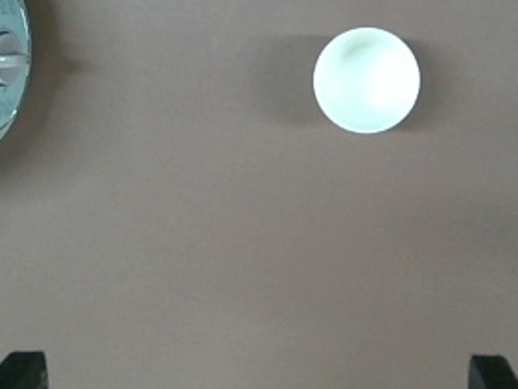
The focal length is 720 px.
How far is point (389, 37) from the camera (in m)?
0.516
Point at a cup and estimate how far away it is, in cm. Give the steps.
Position in the image: (367, 70)
Edge pixels: (314, 81), (419, 81)
Size in pixels = 419 - 314 = 105 px
True size ~ 7.7 cm
Distance = focal length * true size / size in pixels = 720 * 7.7 / 105 = 52.8 cm
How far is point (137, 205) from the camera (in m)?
0.635
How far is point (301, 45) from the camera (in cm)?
60.4
